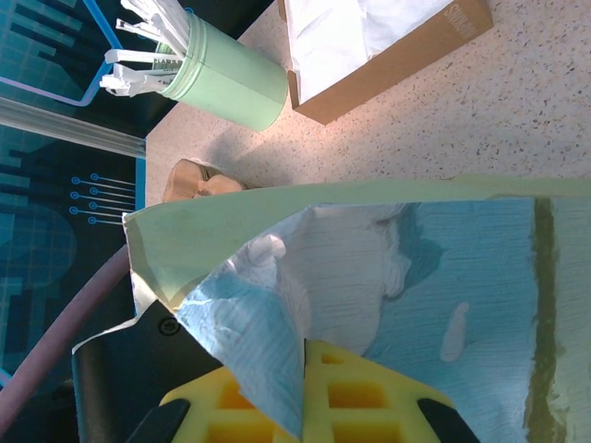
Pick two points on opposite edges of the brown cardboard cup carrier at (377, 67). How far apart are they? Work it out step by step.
Real span ≈ 21.3 cm
Edge pixels: (292, 104), (492, 19)
Apparent span = √((492 - 292)² + (104 - 19)²) = 217 px
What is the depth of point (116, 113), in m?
0.832
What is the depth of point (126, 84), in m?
0.405
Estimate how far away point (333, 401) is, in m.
0.070
